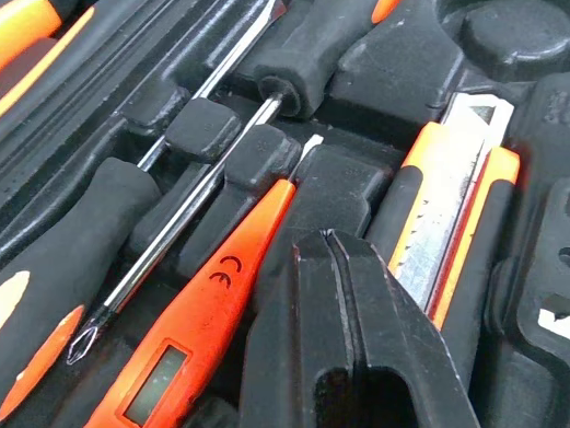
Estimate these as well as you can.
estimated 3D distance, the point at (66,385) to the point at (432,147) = 11 centimeters
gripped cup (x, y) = No gripped cup visible
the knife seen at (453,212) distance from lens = 11 centimeters
